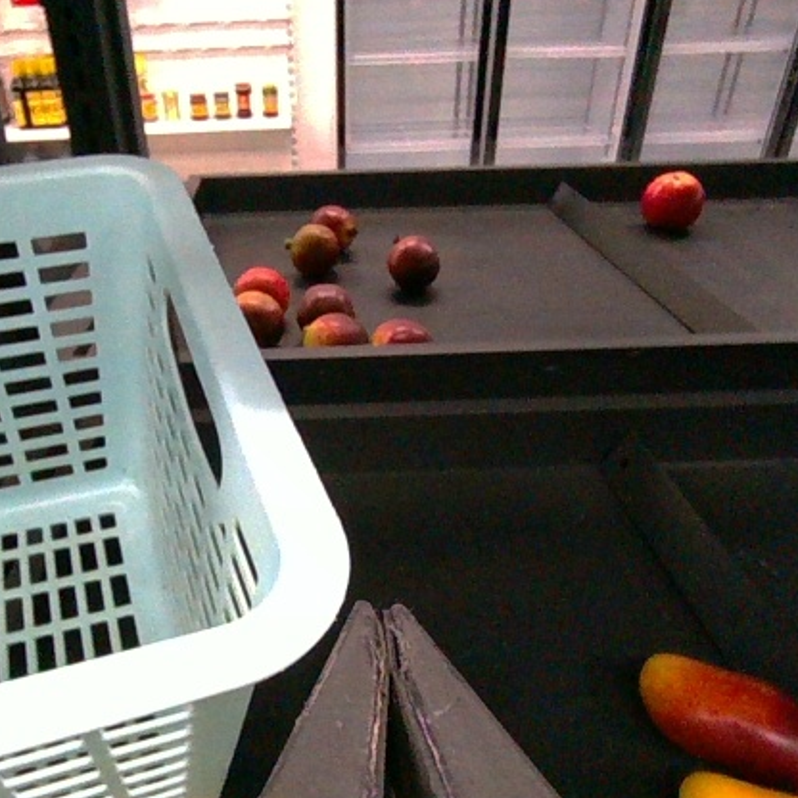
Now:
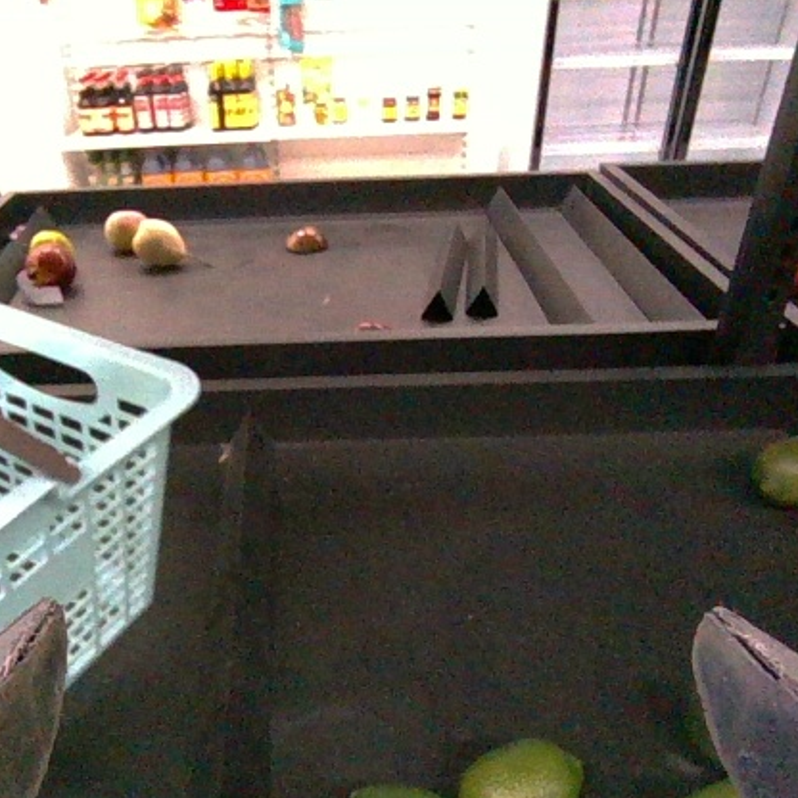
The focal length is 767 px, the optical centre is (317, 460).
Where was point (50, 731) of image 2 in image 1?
on the gripper
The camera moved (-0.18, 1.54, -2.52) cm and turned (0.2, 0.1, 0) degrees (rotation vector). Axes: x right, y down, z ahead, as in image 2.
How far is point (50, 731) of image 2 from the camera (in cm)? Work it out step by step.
Same point in image 1: it moves with the camera, so can't triangulate
Depth by eye ≈ 9.4 cm
